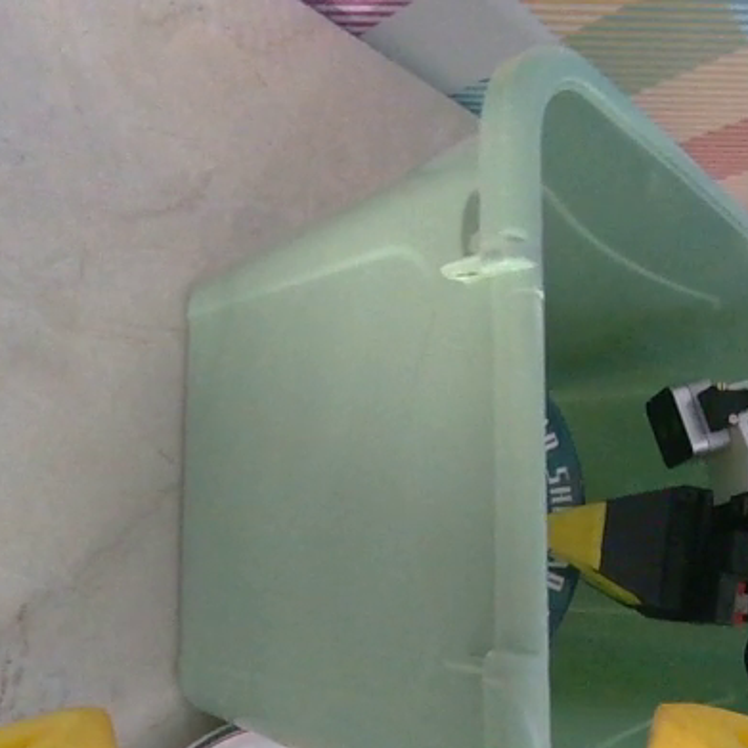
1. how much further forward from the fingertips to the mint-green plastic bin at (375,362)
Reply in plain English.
16.3 centimetres along the approach axis.
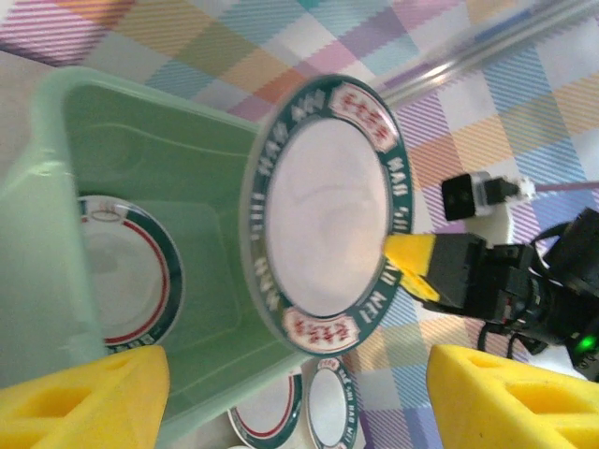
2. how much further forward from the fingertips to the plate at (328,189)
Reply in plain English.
16.8 centimetres along the approach axis.
